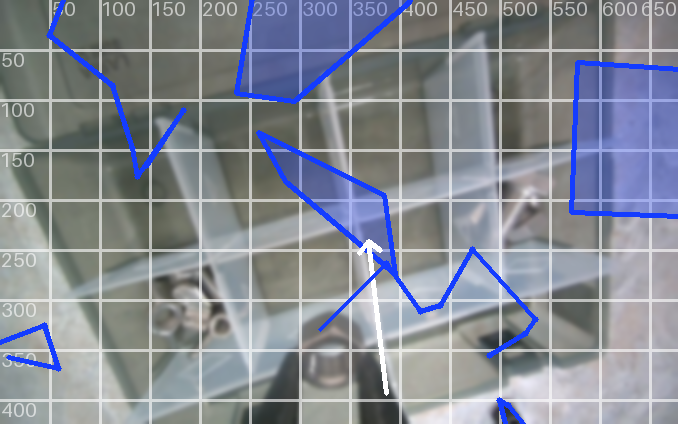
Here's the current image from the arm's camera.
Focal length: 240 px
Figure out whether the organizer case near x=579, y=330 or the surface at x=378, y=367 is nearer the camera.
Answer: the surface at x=378, y=367
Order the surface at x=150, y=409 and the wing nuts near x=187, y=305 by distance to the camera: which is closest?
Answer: the surface at x=150, y=409
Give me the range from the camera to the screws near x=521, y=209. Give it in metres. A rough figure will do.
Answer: about 0.15 m
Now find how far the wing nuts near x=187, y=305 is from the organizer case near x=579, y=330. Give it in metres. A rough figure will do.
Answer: about 0.27 m
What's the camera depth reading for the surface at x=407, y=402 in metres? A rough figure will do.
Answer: about 0.16 m
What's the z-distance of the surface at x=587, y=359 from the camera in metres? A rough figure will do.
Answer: about 0.16 m
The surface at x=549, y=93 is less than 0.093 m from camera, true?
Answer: no
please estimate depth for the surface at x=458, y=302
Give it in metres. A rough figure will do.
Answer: about 0.14 m
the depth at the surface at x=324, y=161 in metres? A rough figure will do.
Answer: about 0.17 m
